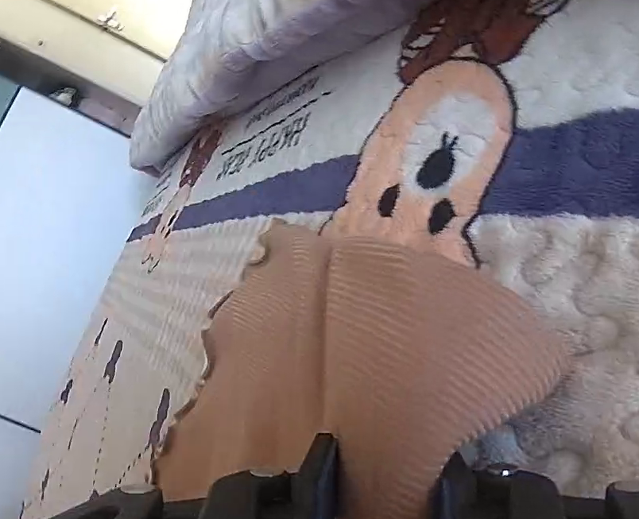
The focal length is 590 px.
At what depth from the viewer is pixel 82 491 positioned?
64.8 cm

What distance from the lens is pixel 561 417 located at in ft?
0.44

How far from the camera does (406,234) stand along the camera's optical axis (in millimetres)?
229

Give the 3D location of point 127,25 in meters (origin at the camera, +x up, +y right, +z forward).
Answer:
(1.448, -1.199, 3.316)

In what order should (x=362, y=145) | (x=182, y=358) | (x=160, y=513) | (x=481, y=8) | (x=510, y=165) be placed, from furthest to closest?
1. (x=182, y=358)
2. (x=362, y=145)
3. (x=481, y=8)
4. (x=510, y=165)
5. (x=160, y=513)

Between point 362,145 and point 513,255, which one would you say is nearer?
point 513,255

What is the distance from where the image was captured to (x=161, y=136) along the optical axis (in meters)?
0.83

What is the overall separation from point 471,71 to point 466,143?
0.127 ft

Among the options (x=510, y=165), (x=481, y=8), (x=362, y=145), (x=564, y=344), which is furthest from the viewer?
(x=362, y=145)

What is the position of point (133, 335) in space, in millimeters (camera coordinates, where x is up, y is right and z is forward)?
(-88, -224, 682)

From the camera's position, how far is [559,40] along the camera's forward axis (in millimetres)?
189

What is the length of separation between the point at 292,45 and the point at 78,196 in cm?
139.9

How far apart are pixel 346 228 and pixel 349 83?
0.13 m

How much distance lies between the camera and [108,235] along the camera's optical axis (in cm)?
161.4

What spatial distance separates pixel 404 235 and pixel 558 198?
0.246 feet

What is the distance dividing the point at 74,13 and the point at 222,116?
316.1 cm

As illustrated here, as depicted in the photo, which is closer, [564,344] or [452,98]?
[564,344]

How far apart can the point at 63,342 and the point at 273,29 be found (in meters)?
1.46

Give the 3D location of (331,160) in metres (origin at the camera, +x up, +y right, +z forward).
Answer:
(0.058, 0.006, 0.340)

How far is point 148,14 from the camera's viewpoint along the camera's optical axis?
3.30m

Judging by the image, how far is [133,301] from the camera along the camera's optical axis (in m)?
0.76

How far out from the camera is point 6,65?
1487 mm

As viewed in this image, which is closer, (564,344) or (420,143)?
(564,344)
